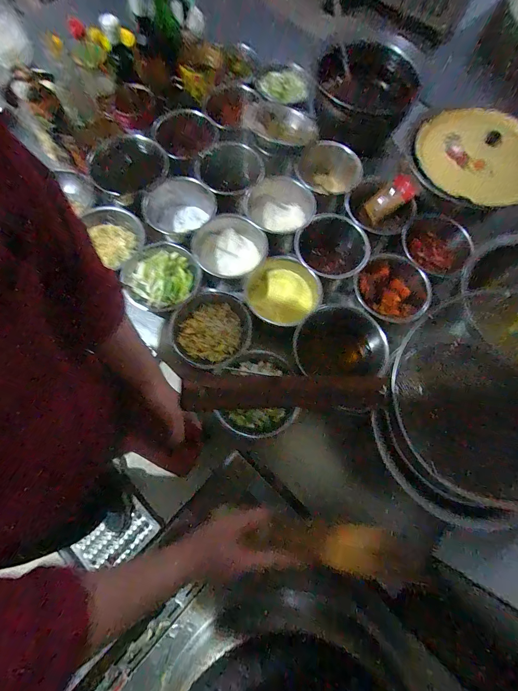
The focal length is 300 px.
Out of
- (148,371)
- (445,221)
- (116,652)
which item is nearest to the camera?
(148,371)

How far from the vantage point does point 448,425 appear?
0.520 metres

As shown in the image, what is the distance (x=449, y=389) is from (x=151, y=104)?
904 millimetres

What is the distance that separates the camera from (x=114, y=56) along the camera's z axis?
69.8cm

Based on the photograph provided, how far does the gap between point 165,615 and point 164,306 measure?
0.588 m

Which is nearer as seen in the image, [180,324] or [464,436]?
[464,436]

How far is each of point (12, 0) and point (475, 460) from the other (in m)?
1.313

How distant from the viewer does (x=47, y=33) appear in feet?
2.250

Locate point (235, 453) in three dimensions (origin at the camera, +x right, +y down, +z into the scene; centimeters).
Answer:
(-4.7, 21.4, 59.6)

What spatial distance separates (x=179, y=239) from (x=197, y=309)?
167mm

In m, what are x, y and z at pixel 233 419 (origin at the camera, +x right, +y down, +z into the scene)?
(-0.050, 0.142, 0.582)

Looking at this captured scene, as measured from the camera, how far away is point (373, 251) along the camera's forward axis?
0.667m

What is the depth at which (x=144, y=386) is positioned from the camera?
472mm

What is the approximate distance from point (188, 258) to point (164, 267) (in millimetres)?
60

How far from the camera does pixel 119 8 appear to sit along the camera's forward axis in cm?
70.5

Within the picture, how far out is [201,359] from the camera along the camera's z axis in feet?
2.059

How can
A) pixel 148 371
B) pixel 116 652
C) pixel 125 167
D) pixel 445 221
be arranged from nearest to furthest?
1. pixel 148 371
2. pixel 116 652
3. pixel 445 221
4. pixel 125 167

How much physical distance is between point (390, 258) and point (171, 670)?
0.886 metres

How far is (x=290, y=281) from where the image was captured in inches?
26.03

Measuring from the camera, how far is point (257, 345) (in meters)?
0.627

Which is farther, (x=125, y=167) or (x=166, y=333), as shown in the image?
(x=125, y=167)

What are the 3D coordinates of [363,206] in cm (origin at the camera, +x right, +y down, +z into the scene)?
(25.6, -34.2, 74.3)
